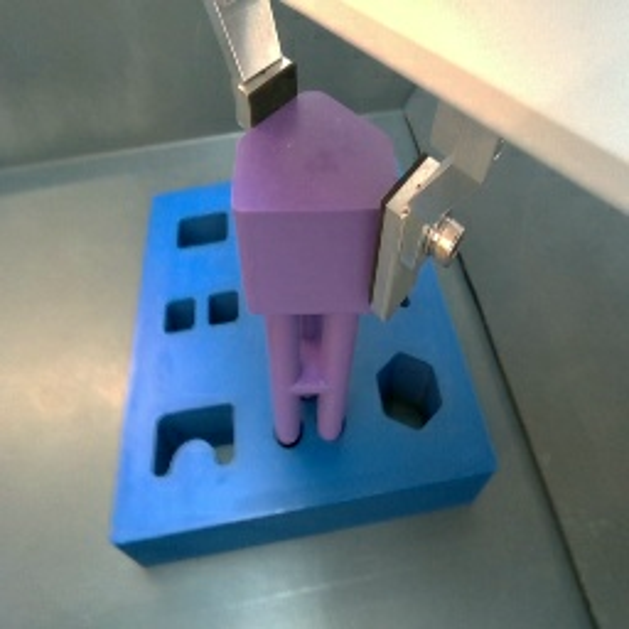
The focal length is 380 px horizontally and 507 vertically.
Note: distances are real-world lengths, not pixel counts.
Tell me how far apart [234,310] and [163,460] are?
10.1 cm

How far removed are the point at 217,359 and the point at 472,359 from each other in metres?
0.207

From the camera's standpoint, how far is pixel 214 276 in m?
0.303

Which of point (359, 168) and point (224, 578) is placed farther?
point (224, 578)

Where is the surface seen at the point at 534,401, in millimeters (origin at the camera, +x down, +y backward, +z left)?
(48, -281, -167)

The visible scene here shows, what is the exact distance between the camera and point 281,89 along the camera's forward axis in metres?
0.141

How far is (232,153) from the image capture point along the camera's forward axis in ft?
1.503

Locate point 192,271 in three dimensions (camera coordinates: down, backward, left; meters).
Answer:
(-0.026, -0.306, 0.092)

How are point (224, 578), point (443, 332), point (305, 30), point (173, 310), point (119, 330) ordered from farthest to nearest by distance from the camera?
point (305, 30) → point (119, 330) → point (173, 310) → point (443, 332) → point (224, 578)

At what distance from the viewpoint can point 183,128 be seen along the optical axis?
0.465 meters

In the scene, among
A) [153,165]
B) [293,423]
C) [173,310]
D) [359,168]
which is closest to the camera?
[359,168]

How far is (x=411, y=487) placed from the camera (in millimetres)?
225

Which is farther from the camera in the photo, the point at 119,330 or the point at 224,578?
the point at 119,330

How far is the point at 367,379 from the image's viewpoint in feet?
0.842

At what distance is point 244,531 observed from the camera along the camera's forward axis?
9.19 inches

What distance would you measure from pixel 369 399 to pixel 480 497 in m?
0.099

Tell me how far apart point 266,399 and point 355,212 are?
157 mm

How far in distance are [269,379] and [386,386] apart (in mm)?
88

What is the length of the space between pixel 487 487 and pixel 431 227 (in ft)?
0.700

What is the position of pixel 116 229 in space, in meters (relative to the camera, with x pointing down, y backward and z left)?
(-0.068, -0.406, 0.203)

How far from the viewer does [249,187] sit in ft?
0.398

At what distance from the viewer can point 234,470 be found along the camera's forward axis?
9.13 inches

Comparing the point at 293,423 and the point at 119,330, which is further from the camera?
the point at 119,330
